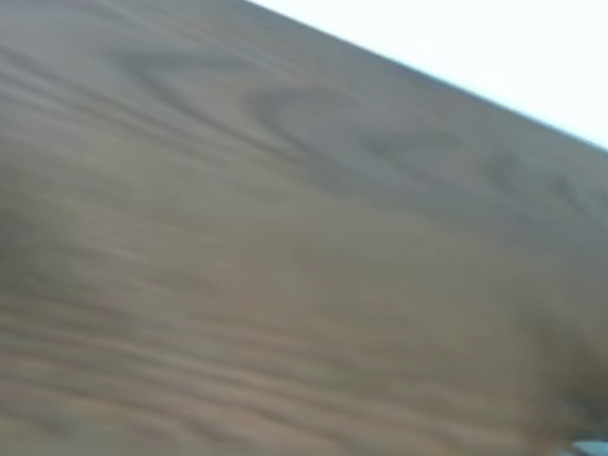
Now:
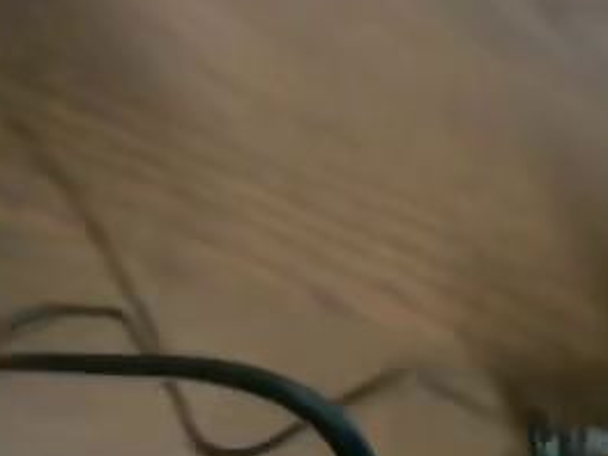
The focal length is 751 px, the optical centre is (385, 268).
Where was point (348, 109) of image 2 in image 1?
[206, 262]
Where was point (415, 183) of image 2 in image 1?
[277, 315]
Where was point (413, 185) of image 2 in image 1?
[275, 317]
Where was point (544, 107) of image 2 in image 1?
[390, 231]
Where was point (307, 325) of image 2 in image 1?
out of view
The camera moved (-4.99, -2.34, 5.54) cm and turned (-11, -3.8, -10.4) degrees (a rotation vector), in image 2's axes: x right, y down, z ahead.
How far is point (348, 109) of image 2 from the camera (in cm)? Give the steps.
In image 1: (206, 262)
Lens distortion: small
Without the rotation = (206, 262) rotated by (11, 3.8, 10.4) degrees = (271, 89)
Shift in x = 271 - 348 = -77 px
Pixels from centre = 271 - 385 = -114 px
Depth = (focal length * move right - pixels from centre * move ahead) / shift = (751 * (-4.99) - (-114) * 5.54) / (-77) = (-3747.49 - (-631.56)) / (-77) = -3115.93 / (-77) = 40.5 cm
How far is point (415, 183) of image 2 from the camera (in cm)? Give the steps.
In image 1: (277, 315)
Lens distortion: small
Without the rotation = (277, 315) rotated by (11, 3.8, 10.4) degrees = (333, 155)
Shift in x = 333 - 415 = -82 px
Pixels from centre = 333 - 385 = -52 px
Depth = (focal length * move right - pixels from centre * move ahead) / shift = (751 * (-4.99) - (-52) * 5.54) / (-82) = (-3747.49 - (-288.08)) / (-82) = -3459.41 / (-82) = 42.2 cm
